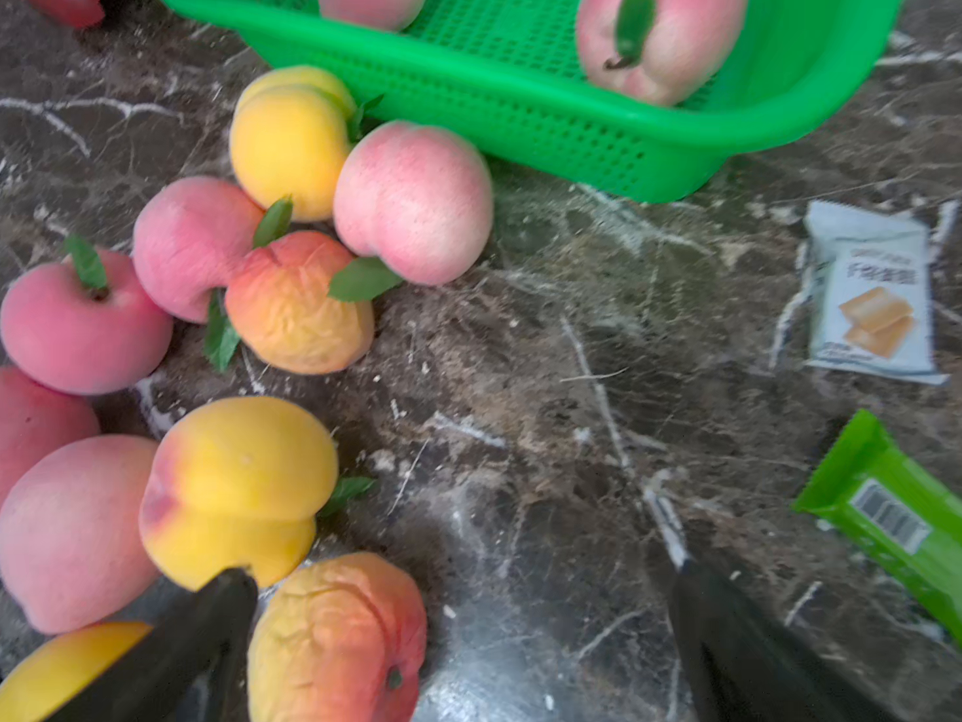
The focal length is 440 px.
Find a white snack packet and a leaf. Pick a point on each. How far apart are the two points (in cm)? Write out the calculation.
White snack packet: pixel (868, 250), depth: about 21.6 cm
Leaf: pixel (366, 278), depth: about 22.1 cm
Gap across the image: about 24.7 cm
Depth gap = 22.1 - 21.6 = 0.5 cm
Straight-line distance = sqrt(gap across the image^2 + depth gap^2) = sqrt(24.7^2 + 0.5^2) = 24.7 cm
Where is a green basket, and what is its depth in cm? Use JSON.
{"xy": [479, 73], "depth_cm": 18.3}
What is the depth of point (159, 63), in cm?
37.6
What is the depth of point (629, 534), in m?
0.214
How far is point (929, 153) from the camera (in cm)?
23.9
